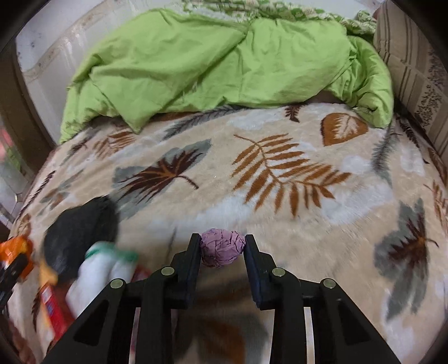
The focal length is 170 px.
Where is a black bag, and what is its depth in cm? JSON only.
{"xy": [81, 230], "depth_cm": 11.3}
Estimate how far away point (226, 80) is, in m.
0.32
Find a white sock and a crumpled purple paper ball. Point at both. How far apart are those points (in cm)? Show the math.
White sock: pixel (98, 269), depth ≈ 9.6 cm
Crumpled purple paper ball: pixel (221, 248), depth ≈ 11.0 cm
Difference across the image ≈ 9.6 cm
Depth difference = 11.0 − 9.6 = 1.4 cm
Straight-line distance = √(difference across the image² + depth difference²) = √(9.6² + 1.4²) = 9.7 cm
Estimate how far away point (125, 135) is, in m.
0.32
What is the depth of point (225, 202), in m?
0.18
